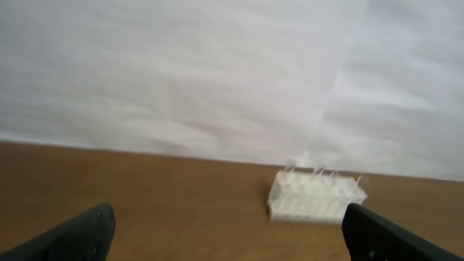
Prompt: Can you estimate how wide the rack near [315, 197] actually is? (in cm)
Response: 10.9

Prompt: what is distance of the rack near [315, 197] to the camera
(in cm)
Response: 46.6

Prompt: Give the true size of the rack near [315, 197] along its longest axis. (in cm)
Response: 19.5

